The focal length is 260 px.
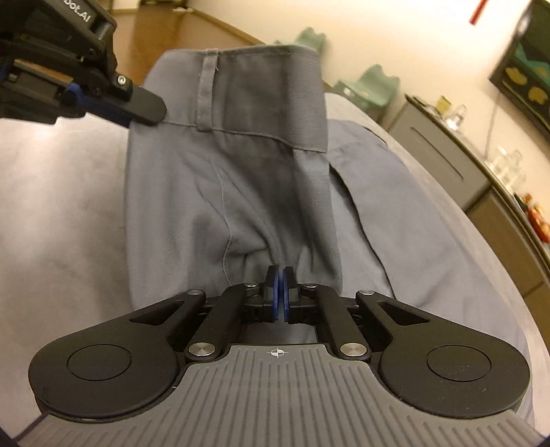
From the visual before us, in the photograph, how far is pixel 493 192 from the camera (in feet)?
2.930

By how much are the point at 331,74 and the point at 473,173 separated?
133.6 centimetres

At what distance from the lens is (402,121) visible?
1.193 metres

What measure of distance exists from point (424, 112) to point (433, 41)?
0.621 metres

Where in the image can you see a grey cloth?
[172, 200]

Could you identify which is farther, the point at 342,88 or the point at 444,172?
the point at 342,88

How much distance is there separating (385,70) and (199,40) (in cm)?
181.0

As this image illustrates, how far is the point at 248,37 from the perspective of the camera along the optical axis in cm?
226.1

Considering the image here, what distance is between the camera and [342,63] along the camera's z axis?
1662 mm

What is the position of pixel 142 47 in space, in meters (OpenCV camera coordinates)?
(-1.179, -1.466, 1.581)

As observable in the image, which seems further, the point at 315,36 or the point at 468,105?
the point at 315,36

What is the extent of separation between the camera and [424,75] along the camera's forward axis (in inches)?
49.06

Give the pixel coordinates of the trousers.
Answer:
[395,206]

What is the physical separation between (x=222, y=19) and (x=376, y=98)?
99.02 inches

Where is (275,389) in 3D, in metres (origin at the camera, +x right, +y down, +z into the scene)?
(-0.001, 0.036, 0.046)

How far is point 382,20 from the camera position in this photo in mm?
1290

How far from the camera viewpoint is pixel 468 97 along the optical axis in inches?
42.55

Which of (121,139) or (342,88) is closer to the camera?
(121,139)

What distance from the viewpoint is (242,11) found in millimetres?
2223
